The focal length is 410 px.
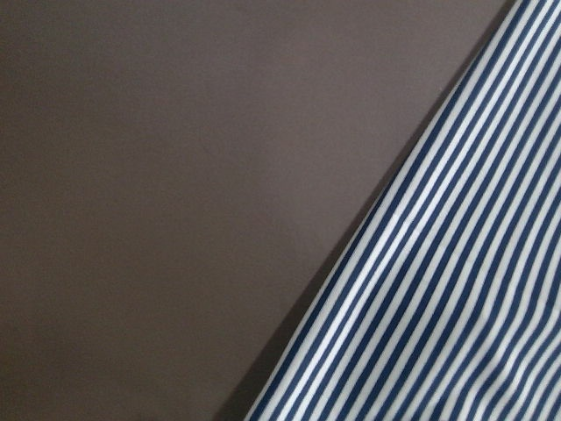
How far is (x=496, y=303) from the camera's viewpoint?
16.9 centimetres

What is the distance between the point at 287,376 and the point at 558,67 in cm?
18.1

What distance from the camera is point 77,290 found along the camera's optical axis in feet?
0.55

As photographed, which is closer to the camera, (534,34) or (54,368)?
(54,368)

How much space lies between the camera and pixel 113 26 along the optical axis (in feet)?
0.59

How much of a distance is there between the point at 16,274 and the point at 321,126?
14.3 cm

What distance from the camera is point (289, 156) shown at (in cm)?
17.7

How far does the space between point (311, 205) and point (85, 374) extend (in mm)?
116

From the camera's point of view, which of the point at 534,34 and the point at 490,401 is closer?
the point at 490,401

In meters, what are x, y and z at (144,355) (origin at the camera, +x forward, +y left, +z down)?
(0.166, 0.056, 0.058)

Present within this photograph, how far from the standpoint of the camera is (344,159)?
0.18 meters

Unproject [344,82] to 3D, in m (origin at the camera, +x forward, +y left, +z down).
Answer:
(0.182, -0.028, -0.058)

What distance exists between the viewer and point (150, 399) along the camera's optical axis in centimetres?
16.5

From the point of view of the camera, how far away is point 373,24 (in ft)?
0.61

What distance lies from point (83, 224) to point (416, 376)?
5.94 inches

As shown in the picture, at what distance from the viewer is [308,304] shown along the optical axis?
171 mm

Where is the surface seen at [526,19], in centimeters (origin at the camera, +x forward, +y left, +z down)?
(18.6, -11.3, -8.9)

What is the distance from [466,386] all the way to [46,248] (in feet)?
0.60

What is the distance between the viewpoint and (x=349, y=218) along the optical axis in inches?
6.91

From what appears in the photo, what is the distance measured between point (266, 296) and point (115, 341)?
0.06 m
